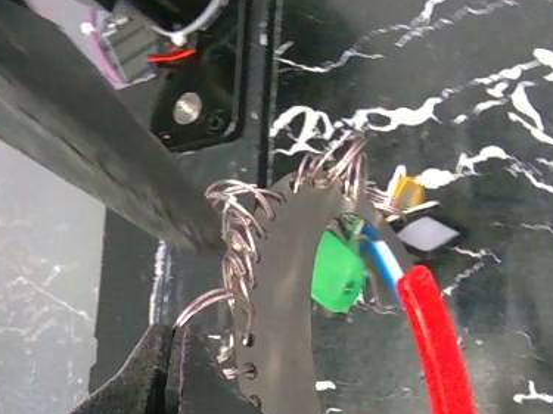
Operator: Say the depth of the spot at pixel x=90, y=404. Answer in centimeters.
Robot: ~9.0 centimeters
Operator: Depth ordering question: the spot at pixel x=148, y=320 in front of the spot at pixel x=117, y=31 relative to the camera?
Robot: yes
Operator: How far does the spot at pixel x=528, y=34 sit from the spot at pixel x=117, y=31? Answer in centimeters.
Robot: ~27.8 centimeters
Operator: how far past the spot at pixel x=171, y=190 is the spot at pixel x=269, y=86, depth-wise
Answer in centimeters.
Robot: ~26.0 centimeters
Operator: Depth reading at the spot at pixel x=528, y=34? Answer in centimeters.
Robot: ~29.1 centimeters
